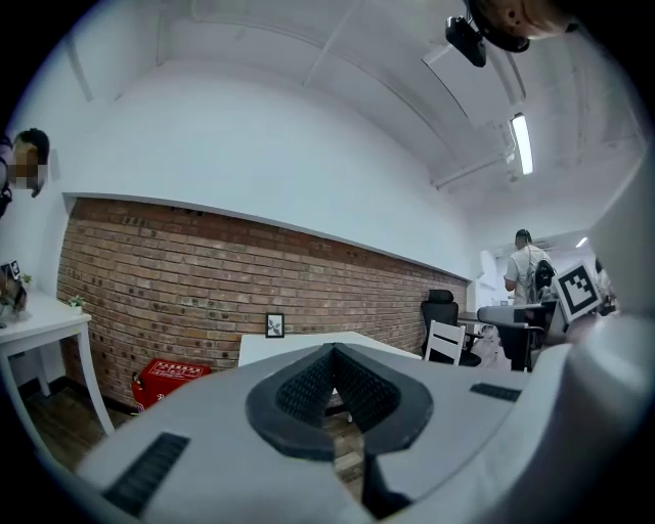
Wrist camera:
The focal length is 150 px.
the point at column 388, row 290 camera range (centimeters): 139.7
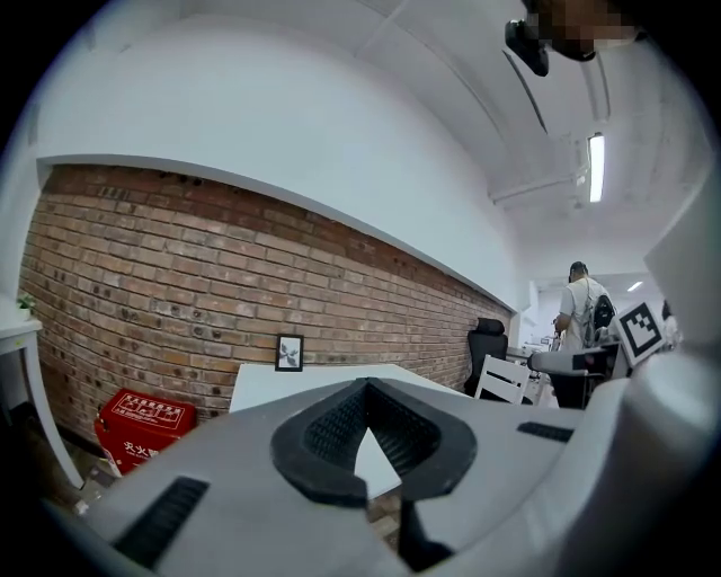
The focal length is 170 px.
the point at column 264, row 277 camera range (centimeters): 63.1
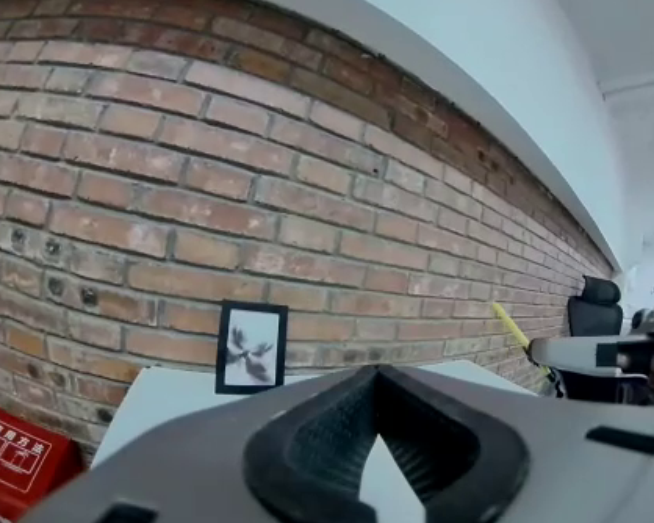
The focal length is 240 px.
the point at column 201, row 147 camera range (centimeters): 35.6
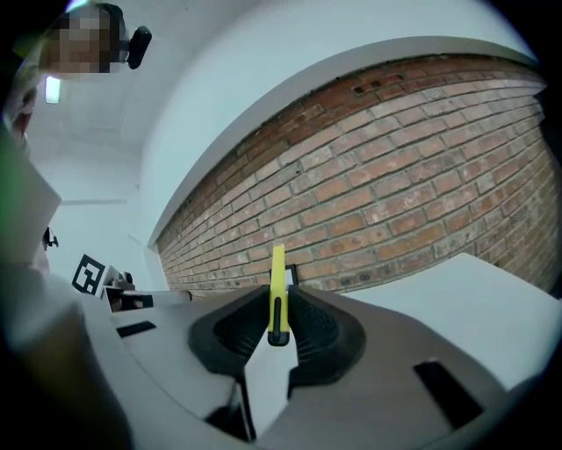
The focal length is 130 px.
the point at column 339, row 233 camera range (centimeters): 38.9
